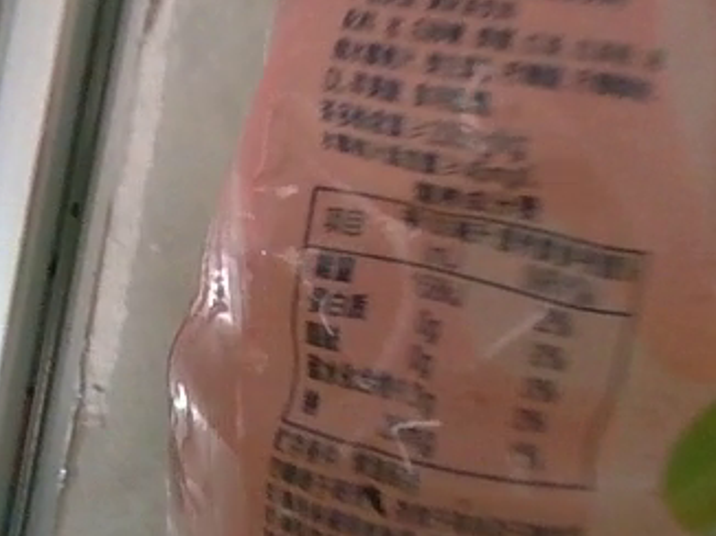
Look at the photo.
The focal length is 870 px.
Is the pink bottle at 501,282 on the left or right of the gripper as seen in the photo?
right
